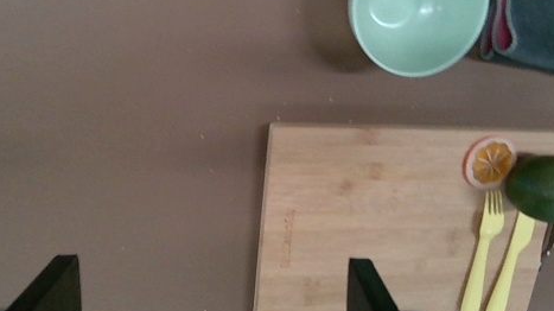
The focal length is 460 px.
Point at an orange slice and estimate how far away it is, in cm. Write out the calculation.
Pixel: (491, 157)
Endpoints: (472, 185), (504, 139)
Apparent span = √((504 − 472)² + (185 − 139)²) = 56 px
True span ≈ 5.7 cm
Distance = focal length × true span ÷ apparent span = 460 × 5.7 ÷ 56 = 46.8 cm
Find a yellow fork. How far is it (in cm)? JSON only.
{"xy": [491, 222], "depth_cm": 48.5}
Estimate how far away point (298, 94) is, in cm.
44.4
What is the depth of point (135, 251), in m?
0.465
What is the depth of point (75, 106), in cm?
41.9
